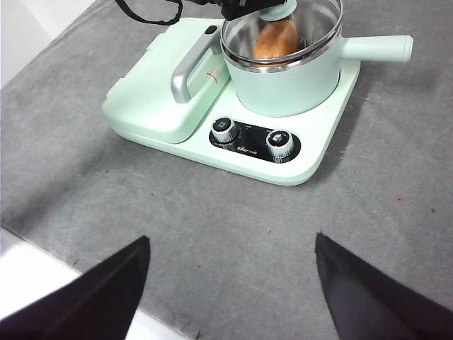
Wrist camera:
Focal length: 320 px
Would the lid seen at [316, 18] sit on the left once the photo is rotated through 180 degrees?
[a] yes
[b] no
a

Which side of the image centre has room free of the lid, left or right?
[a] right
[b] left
b

